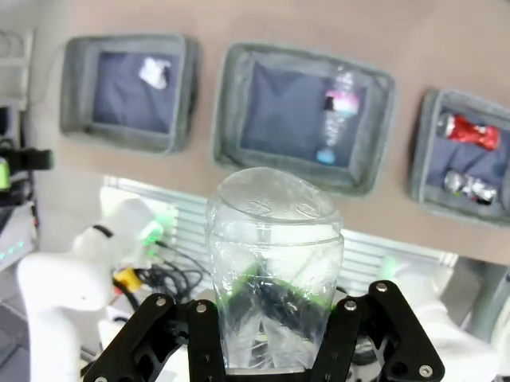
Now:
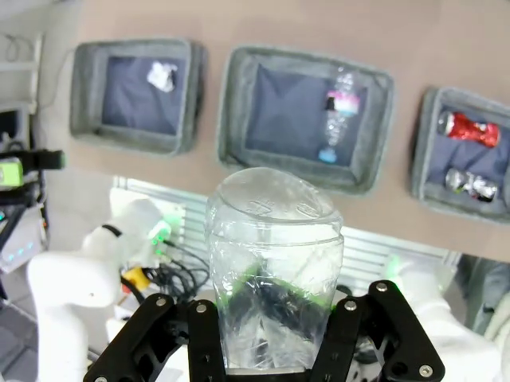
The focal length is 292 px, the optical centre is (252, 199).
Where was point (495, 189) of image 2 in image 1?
[494, 191]
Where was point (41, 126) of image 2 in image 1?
[31, 122]
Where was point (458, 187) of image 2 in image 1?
[457, 190]
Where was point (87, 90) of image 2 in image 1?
[77, 86]
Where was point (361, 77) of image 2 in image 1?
[361, 77]
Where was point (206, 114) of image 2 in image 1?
[200, 113]
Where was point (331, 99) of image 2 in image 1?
[330, 98]
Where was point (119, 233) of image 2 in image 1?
[111, 234]
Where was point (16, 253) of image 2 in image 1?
[6, 252]
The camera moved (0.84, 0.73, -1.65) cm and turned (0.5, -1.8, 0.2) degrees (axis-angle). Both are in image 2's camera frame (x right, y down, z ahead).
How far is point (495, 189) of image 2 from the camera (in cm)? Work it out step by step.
In image 1: (494, 191)
Lens distortion: too large to triangulate
Estimated depth ≈ 43.8 cm
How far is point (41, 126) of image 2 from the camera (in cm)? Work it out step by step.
In image 1: (31, 122)
Lens distortion: too large to triangulate
Estimated depth ≈ 171.7 cm
